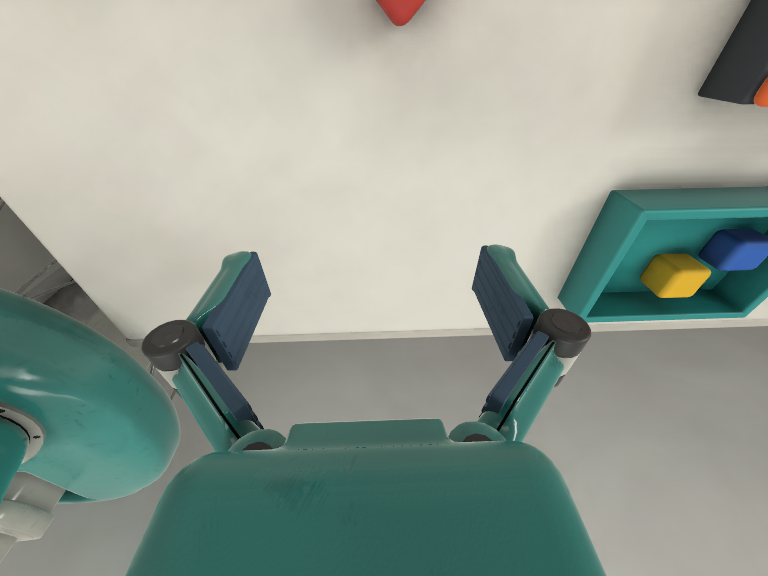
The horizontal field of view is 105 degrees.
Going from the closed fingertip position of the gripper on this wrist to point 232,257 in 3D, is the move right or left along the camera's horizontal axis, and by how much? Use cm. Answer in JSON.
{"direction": "left", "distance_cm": 5.6}

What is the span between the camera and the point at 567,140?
25.3cm

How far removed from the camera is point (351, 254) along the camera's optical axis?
321mm

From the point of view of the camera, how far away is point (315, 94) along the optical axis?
0.225 meters

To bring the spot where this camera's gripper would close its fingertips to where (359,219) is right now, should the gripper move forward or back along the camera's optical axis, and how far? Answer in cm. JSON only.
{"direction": "forward", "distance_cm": 15.8}

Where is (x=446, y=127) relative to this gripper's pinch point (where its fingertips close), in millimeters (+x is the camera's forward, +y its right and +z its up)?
(107, 57, 123)

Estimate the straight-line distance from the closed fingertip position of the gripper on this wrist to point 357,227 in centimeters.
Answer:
17.4

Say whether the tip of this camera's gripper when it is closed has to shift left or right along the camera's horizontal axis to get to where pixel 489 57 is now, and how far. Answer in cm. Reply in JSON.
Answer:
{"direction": "right", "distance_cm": 8.2}

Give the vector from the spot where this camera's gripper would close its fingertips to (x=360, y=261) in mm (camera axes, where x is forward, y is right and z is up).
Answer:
(192, -20, 21)

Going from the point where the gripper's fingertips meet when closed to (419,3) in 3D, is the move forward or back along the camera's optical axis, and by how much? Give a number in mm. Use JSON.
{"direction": "forward", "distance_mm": 34}

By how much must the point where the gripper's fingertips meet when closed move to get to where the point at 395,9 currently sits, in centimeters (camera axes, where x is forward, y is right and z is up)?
(3.4, 1.3, 15.2)

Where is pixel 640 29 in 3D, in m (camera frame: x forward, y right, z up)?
(0.207, 0.179, 0.181)

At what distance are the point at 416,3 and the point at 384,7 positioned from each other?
0.062 ft

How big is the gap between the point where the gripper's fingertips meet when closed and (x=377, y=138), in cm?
16.0

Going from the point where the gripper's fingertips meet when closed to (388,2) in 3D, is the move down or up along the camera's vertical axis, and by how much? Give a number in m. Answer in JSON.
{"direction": "up", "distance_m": 0.154}

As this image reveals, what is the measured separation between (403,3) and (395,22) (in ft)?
0.035

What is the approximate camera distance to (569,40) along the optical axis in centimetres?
21.0

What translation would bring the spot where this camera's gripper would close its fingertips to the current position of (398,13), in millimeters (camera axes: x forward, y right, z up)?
(35, 14, 150)

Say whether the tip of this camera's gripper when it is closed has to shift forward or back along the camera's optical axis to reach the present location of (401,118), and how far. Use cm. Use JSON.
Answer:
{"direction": "forward", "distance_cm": 10.2}
